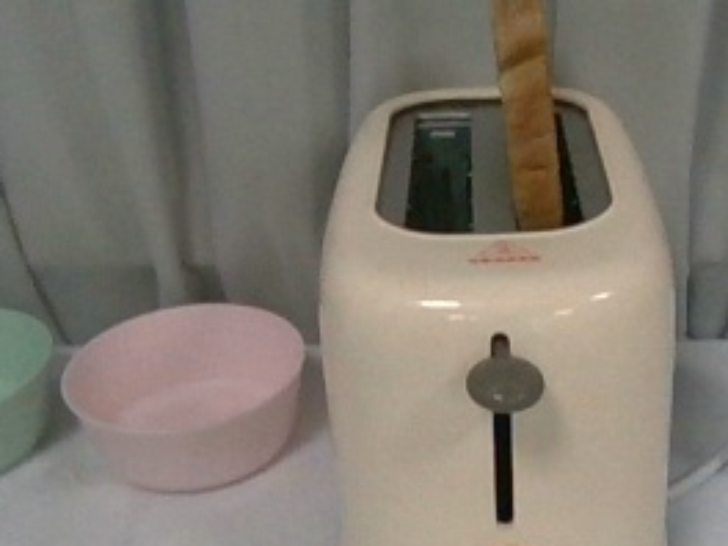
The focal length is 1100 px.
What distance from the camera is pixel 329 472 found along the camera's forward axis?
1.742 feet

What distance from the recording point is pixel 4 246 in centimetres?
61.5

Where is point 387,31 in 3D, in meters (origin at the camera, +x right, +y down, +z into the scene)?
(0.012, -0.111, 0.516)

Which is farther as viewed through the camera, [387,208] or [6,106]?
[6,106]

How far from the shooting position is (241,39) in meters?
0.525

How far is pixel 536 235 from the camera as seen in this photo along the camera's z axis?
38.5 centimetres

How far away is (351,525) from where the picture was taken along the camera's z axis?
16.24 inches

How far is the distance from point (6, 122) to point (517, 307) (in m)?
0.333

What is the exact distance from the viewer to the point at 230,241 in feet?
1.940

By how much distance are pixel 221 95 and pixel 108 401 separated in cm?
16.7

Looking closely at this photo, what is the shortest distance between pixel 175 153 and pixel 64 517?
0.188 metres

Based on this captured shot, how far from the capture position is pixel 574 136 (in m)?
0.476

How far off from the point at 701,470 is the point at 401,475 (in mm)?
192

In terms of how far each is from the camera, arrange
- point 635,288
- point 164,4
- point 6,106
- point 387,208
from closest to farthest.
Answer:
point 635,288 → point 387,208 → point 164,4 → point 6,106

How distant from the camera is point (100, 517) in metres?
0.518

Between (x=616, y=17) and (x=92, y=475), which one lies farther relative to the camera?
(x=92, y=475)

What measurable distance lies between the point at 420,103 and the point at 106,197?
18.4 cm

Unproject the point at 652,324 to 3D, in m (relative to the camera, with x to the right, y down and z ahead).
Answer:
(0.098, 0.017, 0.365)

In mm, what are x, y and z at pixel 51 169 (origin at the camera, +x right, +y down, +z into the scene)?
(-161, -53, 591)

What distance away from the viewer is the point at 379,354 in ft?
1.203

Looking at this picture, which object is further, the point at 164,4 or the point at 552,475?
the point at 164,4

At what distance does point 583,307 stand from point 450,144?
17.0 cm

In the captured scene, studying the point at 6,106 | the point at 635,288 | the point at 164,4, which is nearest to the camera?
the point at 635,288
